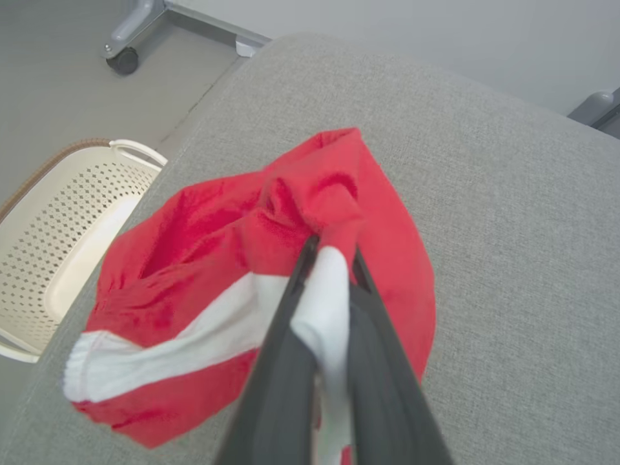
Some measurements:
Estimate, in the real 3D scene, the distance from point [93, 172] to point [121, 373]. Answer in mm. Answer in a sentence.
From point [93, 172] to point [121, 373] it is 544 mm.
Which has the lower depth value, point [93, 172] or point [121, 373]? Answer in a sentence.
Of point [121, 373] and point [93, 172], the one nearer the lens is point [121, 373].
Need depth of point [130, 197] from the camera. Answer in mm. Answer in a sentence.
Point [130, 197] appears at a camera distance of 635 mm.
